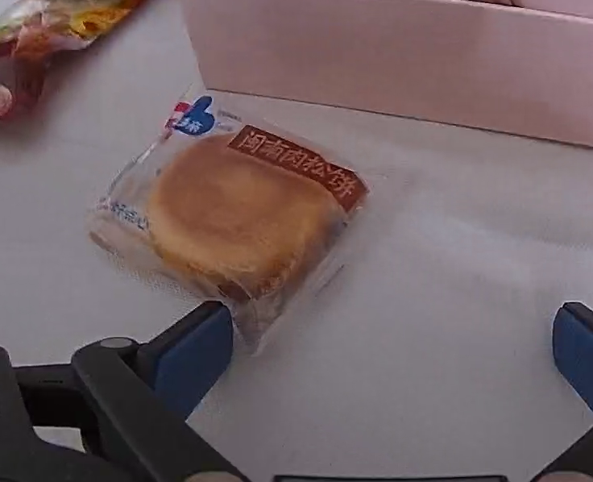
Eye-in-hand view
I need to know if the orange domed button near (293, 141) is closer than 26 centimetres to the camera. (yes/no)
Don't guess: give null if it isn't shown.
null

At which pixel can you see an open pink box, and how far away, in cm? Don't guess: give null if it isn't shown.
(463, 60), 17.6 centimetres

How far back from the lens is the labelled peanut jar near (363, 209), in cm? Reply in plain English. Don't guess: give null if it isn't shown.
null

Point to the wrapped round pastry, then give the depth in cm. Don't guess: give null if it isn't shown.
(234, 217), 16.9 centimetres

What's the depth of the spot at pixel (385, 398) in this frame, in cm? Reply in plain English.
Along the camera's viewing axis, the spot at pixel (385, 398) is 15.0 centimetres out.

